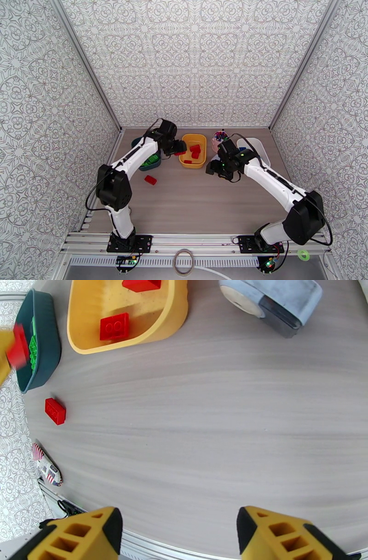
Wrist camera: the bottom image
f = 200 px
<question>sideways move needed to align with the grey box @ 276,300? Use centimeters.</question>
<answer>right 7.1</answer>
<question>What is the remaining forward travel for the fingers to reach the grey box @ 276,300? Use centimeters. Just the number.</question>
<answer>8.6</answer>
